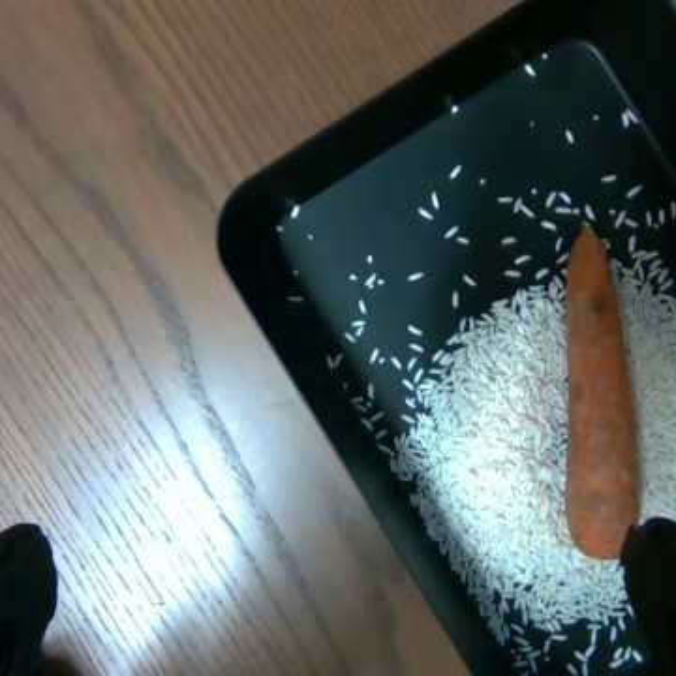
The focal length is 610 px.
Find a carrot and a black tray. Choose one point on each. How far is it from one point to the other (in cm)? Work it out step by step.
Carrot: pixel (603, 453), depth ≈ 23.3 cm
Black tray: pixel (633, 30), depth ≈ 23.3 cm
Difference in the image plane ≈ 16.3 cm
Depth difference = 23.3 - 23.3 = 0.0 cm
Distance = √(difference in the image plane² + depth difference²) = √(16.3² + 0.0²) = 16.3 cm
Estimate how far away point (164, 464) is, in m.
0.278
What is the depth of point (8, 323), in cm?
28.1
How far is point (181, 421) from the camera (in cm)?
27.6
